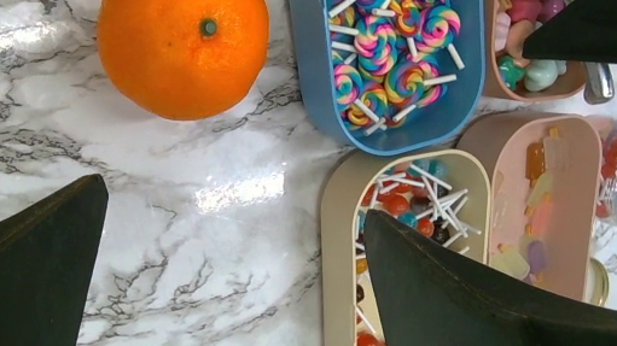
how much distance between gripper fingers and the jar at [613, 216]
Roughly is fine. 337 millimetres.
how much distance between gripper fingers and the blue tray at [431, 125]
Roughly is fine. 181 millimetres.
how much distance between gripper fingers and the orange
Roughly is fine. 82 millimetres.
